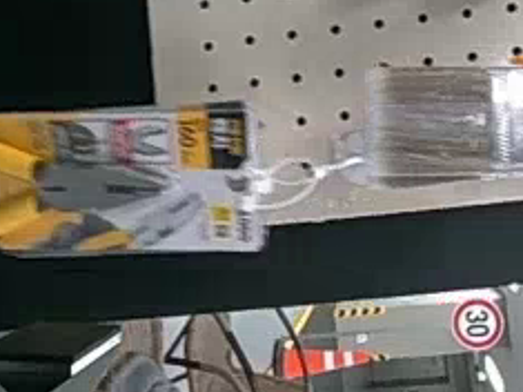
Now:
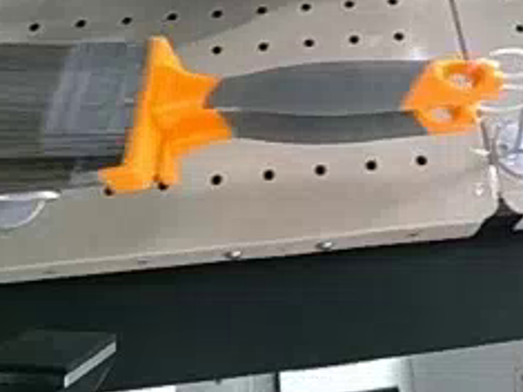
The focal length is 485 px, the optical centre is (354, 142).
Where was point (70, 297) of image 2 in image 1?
[401, 226]
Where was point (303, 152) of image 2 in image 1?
out of view
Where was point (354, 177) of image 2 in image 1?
out of view
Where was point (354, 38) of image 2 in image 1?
out of view
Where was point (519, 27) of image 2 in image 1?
out of view
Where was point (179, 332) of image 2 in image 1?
[491, 253]
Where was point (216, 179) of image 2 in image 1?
out of view
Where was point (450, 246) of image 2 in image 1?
out of view
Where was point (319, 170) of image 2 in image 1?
out of view
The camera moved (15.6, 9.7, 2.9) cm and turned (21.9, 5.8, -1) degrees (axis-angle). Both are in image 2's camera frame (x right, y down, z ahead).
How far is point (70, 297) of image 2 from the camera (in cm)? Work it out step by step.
In image 1: (401, 226)
Lens distortion: small
Corrected for the turn = (401, 226) rotated by (-21.9, -5.8, 1) degrees = (351, 441)
Disparity in x = 351 − 70 = 281 px
Pixels from centre = 351 − 354 = -3 px
Depth = (focal length × move right − pixels from centre × move ahead) / disparity = (485 × 15.6 − (-3) × 2.9) / 281 = (7566 − (-8.7)) / 281 = 7574.7 / 281 = 27.0 cm
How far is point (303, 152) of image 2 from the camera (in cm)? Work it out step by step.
In image 1: out of view, so can't triangulate
Depth by eye ≈ 27.7 cm
